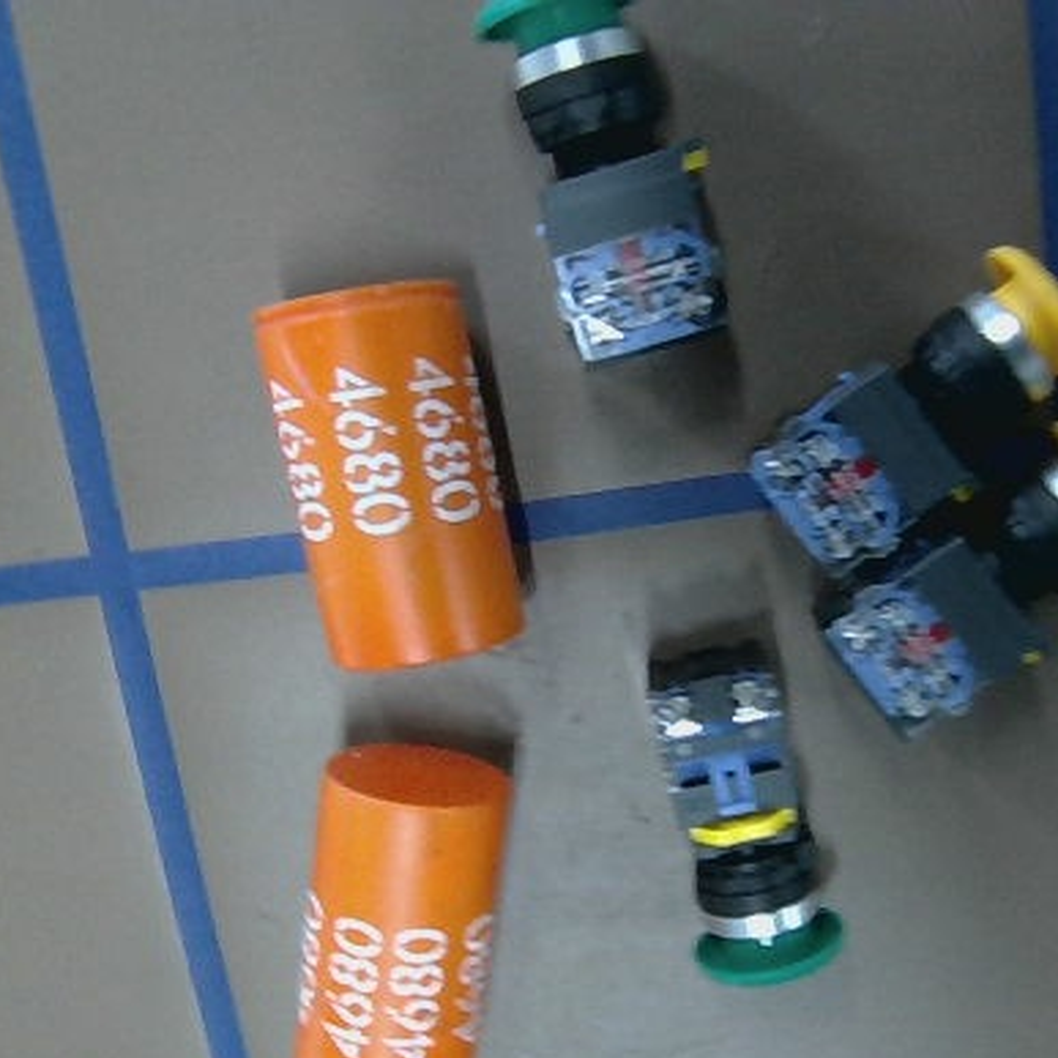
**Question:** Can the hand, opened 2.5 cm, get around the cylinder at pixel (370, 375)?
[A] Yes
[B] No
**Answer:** B

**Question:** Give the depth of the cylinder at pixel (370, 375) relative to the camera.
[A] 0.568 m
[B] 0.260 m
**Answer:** B

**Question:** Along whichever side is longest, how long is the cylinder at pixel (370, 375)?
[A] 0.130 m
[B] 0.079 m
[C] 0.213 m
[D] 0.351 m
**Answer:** B

